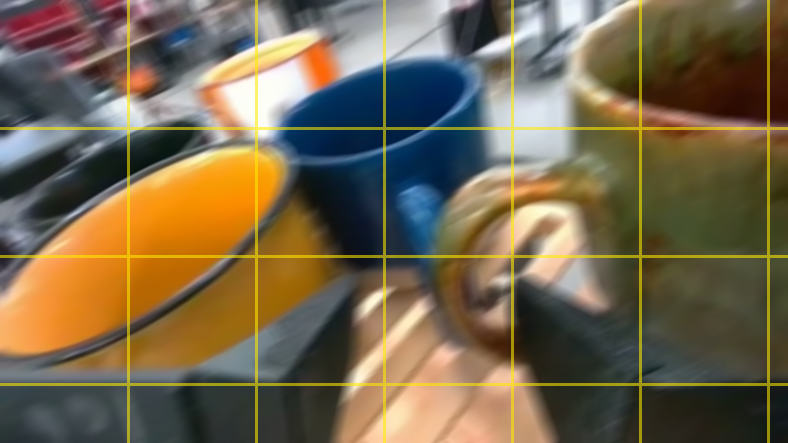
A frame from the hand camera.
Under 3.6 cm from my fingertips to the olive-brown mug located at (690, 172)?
no

